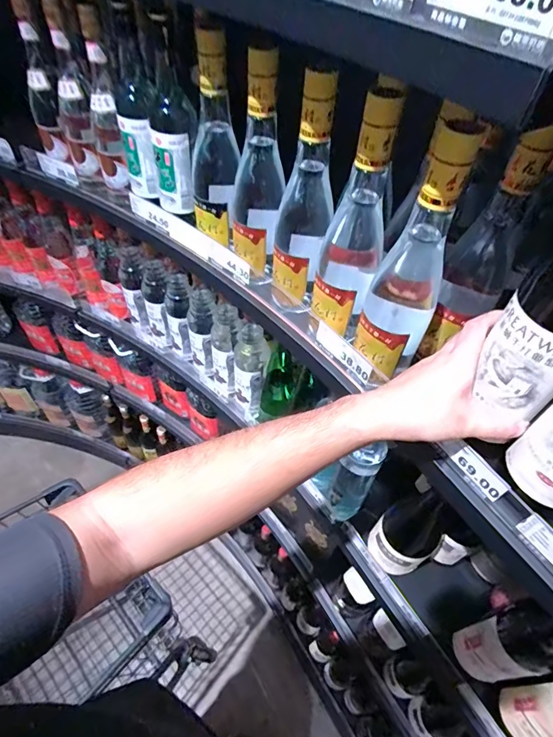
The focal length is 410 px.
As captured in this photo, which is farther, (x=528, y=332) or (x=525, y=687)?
(x=525, y=687)

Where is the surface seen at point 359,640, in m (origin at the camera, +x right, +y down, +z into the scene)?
(0.183, 0.601, 0.888)

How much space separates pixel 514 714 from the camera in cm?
49.6

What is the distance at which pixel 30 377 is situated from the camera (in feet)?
4.85

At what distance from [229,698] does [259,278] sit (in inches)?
52.30

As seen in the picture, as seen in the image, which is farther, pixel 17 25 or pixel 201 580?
pixel 201 580

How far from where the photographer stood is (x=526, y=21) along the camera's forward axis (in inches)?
9.08

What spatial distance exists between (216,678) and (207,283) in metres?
1.26

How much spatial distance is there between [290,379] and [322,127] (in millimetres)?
424

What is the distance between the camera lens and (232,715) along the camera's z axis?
121.5cm

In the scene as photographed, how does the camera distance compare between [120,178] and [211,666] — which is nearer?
[120,178]

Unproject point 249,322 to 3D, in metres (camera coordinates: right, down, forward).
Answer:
(-0.047, -0.079, 0.731)

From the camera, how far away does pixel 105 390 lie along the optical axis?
1373mm

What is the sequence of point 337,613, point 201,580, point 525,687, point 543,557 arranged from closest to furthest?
point 543,557
point 525,687
point 337,613
point 201,580

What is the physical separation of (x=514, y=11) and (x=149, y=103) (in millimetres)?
489

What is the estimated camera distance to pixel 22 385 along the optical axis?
1.54m

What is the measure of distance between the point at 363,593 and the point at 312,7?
906 millimetres

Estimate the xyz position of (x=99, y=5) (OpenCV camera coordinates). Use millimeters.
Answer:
(-235, -480, 572)

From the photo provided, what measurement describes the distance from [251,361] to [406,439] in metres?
0.45

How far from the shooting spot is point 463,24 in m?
0.25

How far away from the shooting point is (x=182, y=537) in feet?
1.09

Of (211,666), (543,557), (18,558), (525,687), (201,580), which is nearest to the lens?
(18,558)

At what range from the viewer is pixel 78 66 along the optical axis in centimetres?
62.4
